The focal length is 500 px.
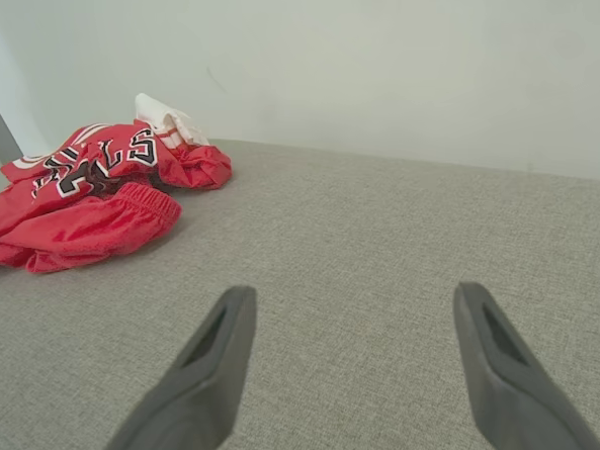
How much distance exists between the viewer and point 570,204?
0.322m

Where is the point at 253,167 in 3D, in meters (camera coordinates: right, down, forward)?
(-0.042, -0.054, 0.490)

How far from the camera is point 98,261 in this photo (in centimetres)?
38.0

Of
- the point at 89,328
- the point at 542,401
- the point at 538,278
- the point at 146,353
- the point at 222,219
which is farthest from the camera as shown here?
the point at 222,219

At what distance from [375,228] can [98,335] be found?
0.186 metres

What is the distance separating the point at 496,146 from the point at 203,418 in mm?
552

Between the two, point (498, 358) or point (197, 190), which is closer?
point (498, 358)

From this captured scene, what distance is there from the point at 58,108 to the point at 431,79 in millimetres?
790

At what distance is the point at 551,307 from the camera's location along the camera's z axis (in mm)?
233

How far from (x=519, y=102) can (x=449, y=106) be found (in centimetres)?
8.1

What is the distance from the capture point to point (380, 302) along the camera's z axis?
0.877 ft

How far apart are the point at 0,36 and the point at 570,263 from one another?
1136mm

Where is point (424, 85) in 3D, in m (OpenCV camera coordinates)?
(0.146, -0.163, 0.581)

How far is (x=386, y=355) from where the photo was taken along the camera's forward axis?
233mm

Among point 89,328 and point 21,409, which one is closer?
point 21,409

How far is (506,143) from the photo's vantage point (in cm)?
55.2

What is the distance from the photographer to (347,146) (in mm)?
686

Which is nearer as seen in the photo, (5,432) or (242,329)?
(242,329)

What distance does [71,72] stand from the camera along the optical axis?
977mm

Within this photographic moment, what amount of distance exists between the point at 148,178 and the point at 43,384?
0.691 ft

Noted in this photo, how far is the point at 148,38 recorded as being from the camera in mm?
819

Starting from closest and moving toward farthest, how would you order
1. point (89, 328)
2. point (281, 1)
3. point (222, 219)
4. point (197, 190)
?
1. point (89, 328)
2. point (222, 219)
3. point (197, 190)
4. point (281, 1)

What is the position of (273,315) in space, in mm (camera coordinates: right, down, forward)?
(-14, 51, 280)
